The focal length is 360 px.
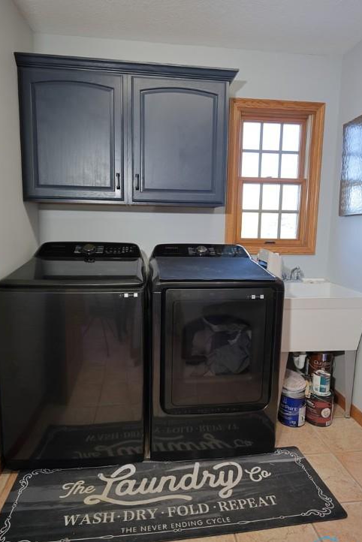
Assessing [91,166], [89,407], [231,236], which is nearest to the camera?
[89,407]

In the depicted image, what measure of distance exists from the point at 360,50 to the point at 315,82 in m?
0.33

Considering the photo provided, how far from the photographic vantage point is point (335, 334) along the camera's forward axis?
228cm

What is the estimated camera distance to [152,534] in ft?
4.98

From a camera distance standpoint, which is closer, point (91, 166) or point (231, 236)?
point (91, 166)

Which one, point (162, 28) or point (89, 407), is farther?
point (162, 28)

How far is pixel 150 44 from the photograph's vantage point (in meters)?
2.48

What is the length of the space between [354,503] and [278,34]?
2.71 meters

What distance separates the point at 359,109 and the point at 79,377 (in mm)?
2440

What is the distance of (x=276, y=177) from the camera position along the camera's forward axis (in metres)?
2.78

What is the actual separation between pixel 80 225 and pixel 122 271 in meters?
0.74

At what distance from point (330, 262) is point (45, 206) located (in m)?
2.15

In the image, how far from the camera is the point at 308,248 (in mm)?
2782

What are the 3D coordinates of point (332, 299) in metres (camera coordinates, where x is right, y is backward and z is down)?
(0.94, -2.22, 0.18)

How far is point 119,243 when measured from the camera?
2436mm

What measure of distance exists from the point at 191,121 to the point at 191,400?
1.66m

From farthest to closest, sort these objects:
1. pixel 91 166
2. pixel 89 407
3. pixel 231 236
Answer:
pixel 231 236 > pixel 91 166 > pixel 89 407

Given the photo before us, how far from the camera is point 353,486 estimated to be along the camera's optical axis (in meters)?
1.80

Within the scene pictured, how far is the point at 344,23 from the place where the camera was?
2.18m

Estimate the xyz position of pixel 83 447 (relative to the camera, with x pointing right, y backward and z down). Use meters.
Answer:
(-0.51, -1.88, 0.93)

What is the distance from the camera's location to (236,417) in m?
1.97

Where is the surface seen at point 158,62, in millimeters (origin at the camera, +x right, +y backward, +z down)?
(-141, -2315, -1330)
